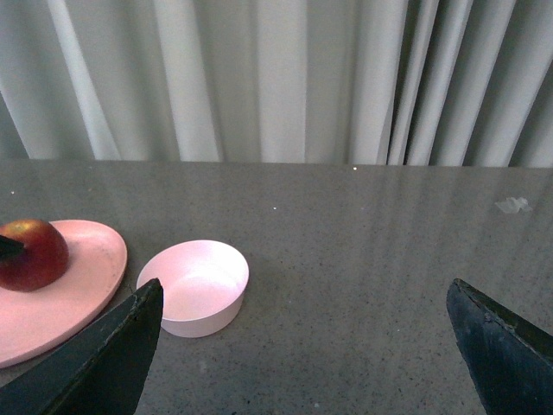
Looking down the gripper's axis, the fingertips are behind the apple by twenty-five centimetres.
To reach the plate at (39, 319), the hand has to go left.
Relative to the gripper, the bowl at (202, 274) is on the left.
